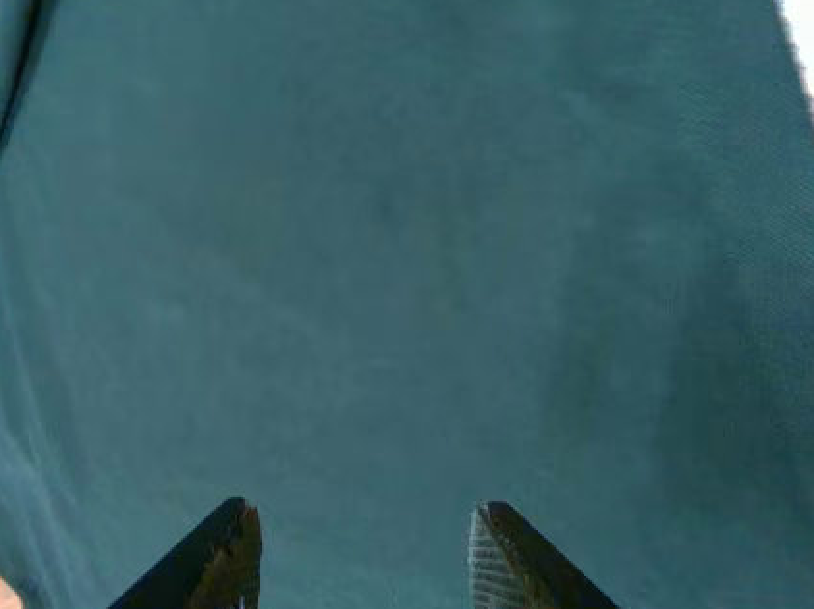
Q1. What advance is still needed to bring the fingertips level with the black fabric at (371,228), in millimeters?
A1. roughly 111 mm

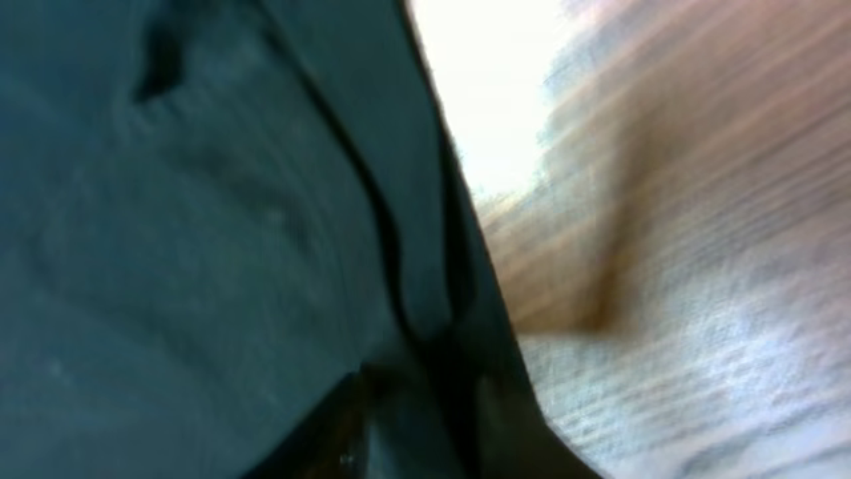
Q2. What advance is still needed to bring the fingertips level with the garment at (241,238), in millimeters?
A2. roughly 52 mm

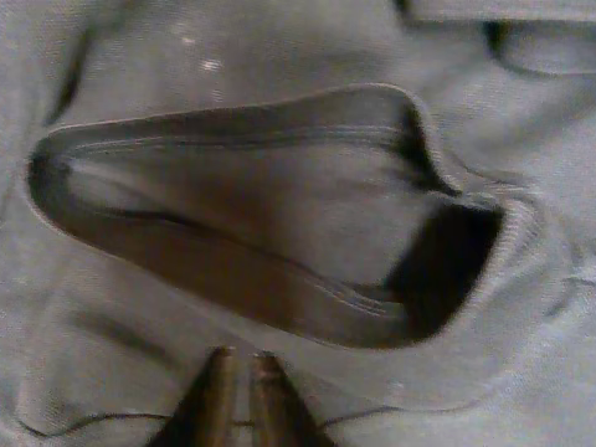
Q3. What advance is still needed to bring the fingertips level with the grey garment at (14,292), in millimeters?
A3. roughly 49 mm

